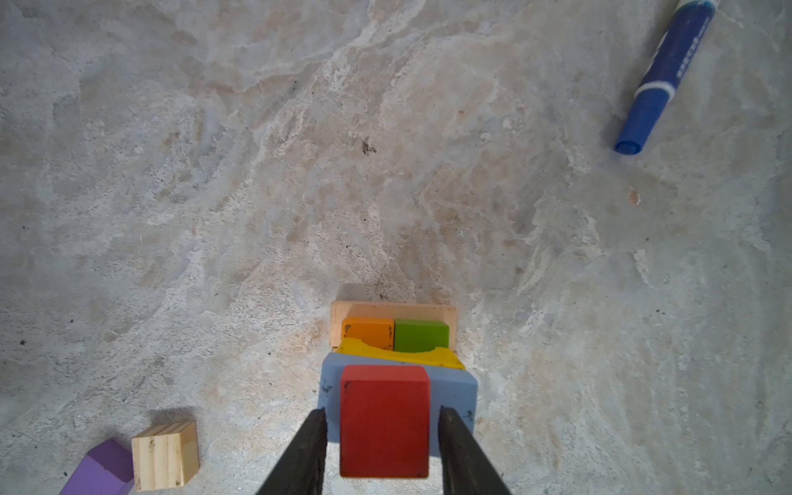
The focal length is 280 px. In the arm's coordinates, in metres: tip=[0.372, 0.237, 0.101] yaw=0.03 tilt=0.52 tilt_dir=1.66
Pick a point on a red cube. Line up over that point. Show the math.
Red cube: pixel (386, 394)
Where the gripper would land: (377, 425)
Gap right in the picture ≈ 0.002 m
Gap up in the picture ≈ 0.012 m
Picture right, in the arm's axes = (cos(yaw), sin(yaw)) = (cos(0.03), sin(0.03)) = (1.000, 0.030)
Picture up, in the arm's axes = (-sin(yaw), cos(yaw)) = (-0.030, 1.000)
Move = gap right · picture right + gap up · picture up = 0.002 · (1.000, 0.030) + 0.012 · (-0.030, 1.000) = (0.002, 0.012) m
Goal = tip + move = (0.372, 0.237) + (0.002, 0.012) = (0.374, 0.249) m
Length of the move = √(0.002² + 0.012²) = 0.012 m
Lined up before moving (within 0.02 m)? 0.012 < 0.02, so yes
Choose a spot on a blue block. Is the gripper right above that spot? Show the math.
Blue block: pixel (455, 385)
Where the gripper would land: (377, 425)
Gap right in the picture ≈ 0.029 m
Gap up in the picture ≈ 0.009 m
Picture right, in the arm's axes = (cos(yaw), sin(yaw)) = (cos(0.03), sin(0.03)) = (1.000, 0.030)
Picture up, in the arm's axes = (-sin(yaw), cos(yaw)) = (-0.030, 1.000)
Move = gap right · picture right + gap up · picture up = 0.029 · (1.000, 0.030) + 0.009 · (-0.030, 1.000) = (0.029, 0.010) m
Goal = tip + move = (0.372, 0.237) + (0.029, 0.010) = (0.401, 0.247) m
Length of the move = √(0.029² + 0.010²) = 0.031 m
Lined up (within 0.02 m)? 0.031 ≥ 0.02, so no
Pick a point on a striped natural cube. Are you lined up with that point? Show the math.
Striped natural cube: pixel (166, 446)
Where the gripper would land: (377, 425)
Gap right in the picture ≈ -0.128 m
Gap up in the picture ≈ -0.045 m
Picture right, in the arm's axes = (cos(yaw), sin(yaw)) = (cos(0.03), sin(0.03)) = (1.000, 0.030)
Picture up, in the arm's axes = (-sin(yaw), cos(yaw)) = (-0.030, 1.000)
Move = gap right · picture right + gap up · picture up = -0.128 · (1.000, 0.030) + (-0.045) · (-0.030, 1.000) = (-0.127, -0.049) m
Goal = tip + move = (0.372, 0.237) + (-0.127, -0.049) = (0.245, 0.188) m
Length of the move = √((-0.127)² + (-0.049)²) = 0.136 m
Lined up (within 0.02 m)? 0.136 ≥ 0.02, so no
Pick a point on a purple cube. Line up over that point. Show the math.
Purple cube: pixel (103, 475)
Where the gripper would land: (377, 425)
Gap right in the picture ≈ -0.167 m
Gap up in the picture ≈ -0.061 m
Picture right, in the arm's axes = (cos(yaw), sin(yaw)) = (cos(0.03), sin(0.03)) = (1.000, 0.030)
Picture up, in the arm's axes = (-sin(yaw), cos(yaw)) = (-0.030, 1.000)
Move = gap right · picture right + gap up · picture up = -0.167 · (1.000, 0.030) + (-0.061) · (-0.030, 1.000) = (-0.165, -0.066) m
Goal = tip + move = (0.372, 0.237) + (-0.165, -0.066) = (0.207, 0.171) m
Length of the move = √((-0.165)² + (-0.066)²) = 0.178 m
Lined up before moving (within 0.02 m)? 0.178 ≥ 0.02, so no
